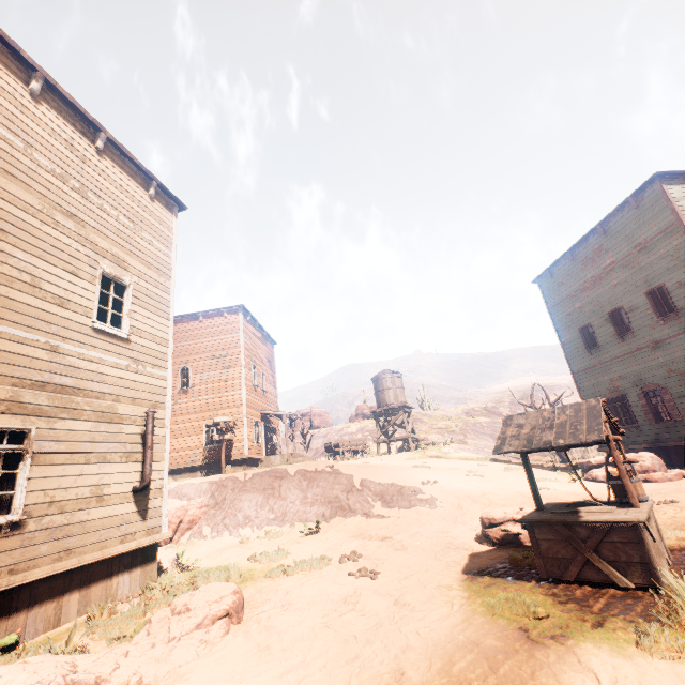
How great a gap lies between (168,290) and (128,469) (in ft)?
17.2

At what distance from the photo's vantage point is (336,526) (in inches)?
461

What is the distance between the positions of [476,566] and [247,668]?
159 inches

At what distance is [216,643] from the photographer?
450 centimetres

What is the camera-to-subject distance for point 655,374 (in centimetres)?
1467

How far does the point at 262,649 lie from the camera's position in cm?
415

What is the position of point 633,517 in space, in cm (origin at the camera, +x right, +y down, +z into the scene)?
(369, 222, 434)

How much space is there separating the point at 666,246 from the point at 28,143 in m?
20.7

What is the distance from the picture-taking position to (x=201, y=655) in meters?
4.25

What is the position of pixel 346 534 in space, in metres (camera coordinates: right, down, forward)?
(0.11, 5.86, 10.45)

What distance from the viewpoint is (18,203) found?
22.2 feet

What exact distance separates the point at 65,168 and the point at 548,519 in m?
11.9

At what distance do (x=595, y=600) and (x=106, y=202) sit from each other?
12385mm

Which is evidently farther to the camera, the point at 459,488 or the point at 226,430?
the point at 226,430

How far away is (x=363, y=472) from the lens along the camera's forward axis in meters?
14.5

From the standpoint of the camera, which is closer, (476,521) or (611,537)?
(611,537)

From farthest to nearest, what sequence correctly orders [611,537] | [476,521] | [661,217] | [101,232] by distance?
[661,217], [476,521], [101,232], [611,537]

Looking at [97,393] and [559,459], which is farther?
[559,459]

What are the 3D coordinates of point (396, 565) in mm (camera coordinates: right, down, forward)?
(1048, 4327, 6641)

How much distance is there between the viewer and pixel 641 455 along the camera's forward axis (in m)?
12.9

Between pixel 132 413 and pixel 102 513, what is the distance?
2170mm

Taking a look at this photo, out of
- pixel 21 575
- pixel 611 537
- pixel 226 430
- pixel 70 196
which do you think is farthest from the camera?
pixel 226 430

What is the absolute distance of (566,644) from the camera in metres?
3.35
